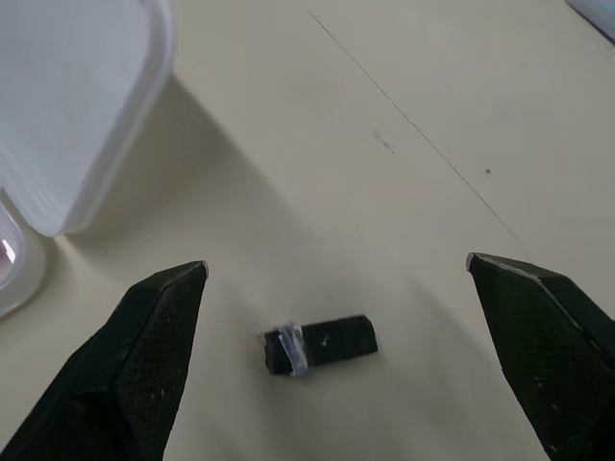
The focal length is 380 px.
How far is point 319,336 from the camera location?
133mm

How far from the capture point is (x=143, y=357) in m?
0.063

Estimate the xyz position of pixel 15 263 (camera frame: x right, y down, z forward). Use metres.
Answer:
(-0.100, 0.011, 0.129)

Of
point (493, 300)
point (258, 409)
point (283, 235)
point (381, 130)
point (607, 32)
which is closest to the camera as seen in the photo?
point (493, 300)

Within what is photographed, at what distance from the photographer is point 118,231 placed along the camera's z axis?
0.461 feet

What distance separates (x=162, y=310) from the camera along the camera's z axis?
0.072 metres

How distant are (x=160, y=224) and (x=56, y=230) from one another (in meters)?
0.036

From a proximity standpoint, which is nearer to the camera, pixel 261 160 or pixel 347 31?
pixel 261 160

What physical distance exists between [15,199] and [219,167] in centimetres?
7.6

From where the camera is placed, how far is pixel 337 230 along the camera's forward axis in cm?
16.9

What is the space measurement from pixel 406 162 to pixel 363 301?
3.28 inches

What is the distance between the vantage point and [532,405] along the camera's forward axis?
0.074 m

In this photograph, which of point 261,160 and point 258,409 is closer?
point 258,409

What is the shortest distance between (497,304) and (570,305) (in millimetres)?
22

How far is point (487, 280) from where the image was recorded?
0.302ft

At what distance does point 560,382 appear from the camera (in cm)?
6.6

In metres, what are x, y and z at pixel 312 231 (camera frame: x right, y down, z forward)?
(0.005, 0.000, 0.165)

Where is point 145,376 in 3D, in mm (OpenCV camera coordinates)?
(-27, 25, 64)

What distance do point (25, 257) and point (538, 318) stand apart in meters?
0.155

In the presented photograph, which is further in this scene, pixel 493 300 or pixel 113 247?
pixel 113 247

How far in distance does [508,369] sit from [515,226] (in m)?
0.141

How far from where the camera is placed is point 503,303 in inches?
3.35

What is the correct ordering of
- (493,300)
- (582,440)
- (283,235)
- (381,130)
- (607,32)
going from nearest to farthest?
(582,440)
(493,300)
(283,235)
(381,130)
(607,32)
